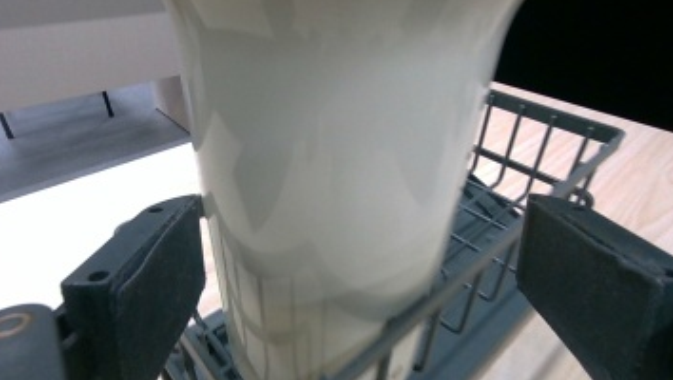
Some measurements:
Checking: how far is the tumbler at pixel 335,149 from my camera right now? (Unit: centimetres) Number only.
8.7
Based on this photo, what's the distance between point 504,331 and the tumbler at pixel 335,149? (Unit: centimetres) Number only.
18.2
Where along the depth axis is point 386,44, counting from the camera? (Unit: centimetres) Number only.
7.7
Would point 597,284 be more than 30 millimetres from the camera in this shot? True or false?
true
